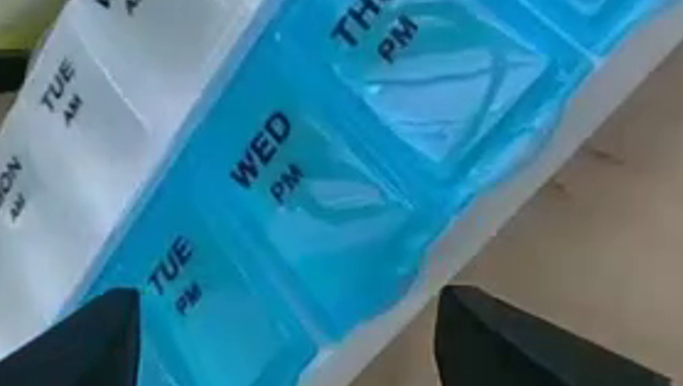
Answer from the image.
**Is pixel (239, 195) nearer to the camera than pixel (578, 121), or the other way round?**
Between pixel (239, 195) and pixel (578, 121), the nearer to the camera turns out to be pixel (578, 121).

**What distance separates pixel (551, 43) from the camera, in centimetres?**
The range from the camera to pixel (551, 43) is 9.7 cm.

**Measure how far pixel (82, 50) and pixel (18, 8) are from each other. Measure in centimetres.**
As the crow flies, pixel (82, 50) to pixel (18, 8) is 8.0 cm.

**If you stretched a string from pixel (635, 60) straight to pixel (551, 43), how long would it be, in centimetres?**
Straight-line distance, pixel (635, 60) to pixel (551, 43): 1.0 cm.

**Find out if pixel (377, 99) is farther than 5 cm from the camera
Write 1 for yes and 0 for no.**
1

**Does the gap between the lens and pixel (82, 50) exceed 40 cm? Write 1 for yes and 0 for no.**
0

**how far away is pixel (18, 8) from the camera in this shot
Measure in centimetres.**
Seen from the camera, pixel (18, 8) lies at a depth of 21.3 cm.

